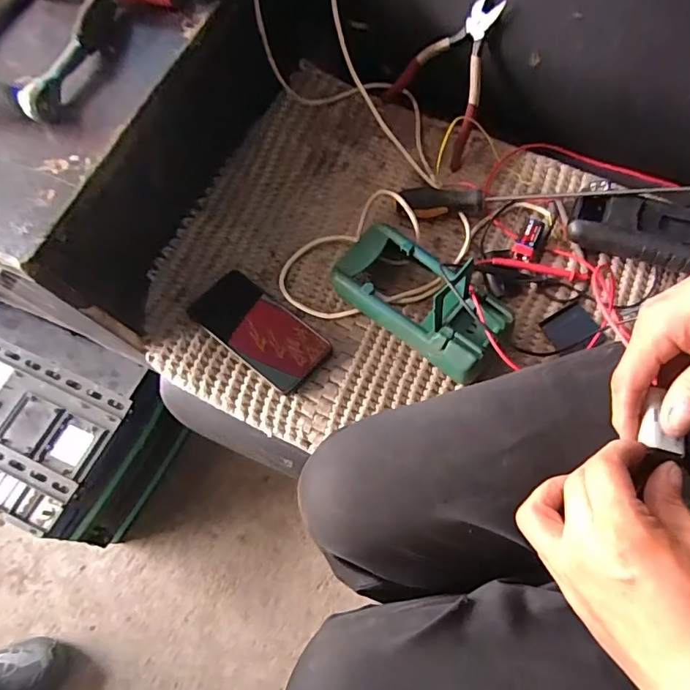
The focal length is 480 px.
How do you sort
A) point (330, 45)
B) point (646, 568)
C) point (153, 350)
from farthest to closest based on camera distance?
1. point (330, 45)
2. point (153, 350)
3. point (646, 568)

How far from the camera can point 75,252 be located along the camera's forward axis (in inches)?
20.35

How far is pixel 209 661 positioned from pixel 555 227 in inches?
33.56

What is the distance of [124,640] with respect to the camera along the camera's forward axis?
82.3 cm

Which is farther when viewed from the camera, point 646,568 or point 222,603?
point 222,603

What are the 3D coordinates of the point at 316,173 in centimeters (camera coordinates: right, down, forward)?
(-2.7, -21.7, 69.4)

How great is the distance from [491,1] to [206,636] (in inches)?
38.85

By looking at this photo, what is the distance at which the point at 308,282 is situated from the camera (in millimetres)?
631

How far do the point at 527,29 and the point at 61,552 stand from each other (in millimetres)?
1074

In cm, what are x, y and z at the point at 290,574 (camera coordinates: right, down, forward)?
(-9.0, 40.3, 81.6)

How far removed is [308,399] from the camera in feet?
1.822

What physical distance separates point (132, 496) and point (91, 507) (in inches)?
5.22

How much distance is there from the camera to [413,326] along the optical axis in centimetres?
52.6

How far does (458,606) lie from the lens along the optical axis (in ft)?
1.024

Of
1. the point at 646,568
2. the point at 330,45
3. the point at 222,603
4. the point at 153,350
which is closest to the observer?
the point at 646,568

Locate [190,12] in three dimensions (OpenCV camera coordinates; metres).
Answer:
(-0.142, -0.322, 0.579)

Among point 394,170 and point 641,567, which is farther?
point 394,170

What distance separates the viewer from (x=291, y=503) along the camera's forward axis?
872 millimetres

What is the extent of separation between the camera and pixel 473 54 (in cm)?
62.1

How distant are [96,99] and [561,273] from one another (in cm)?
50.8

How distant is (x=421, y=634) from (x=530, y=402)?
0.592ft

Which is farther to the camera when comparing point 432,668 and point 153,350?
point 153,350

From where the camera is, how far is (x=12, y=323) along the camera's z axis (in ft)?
3.005
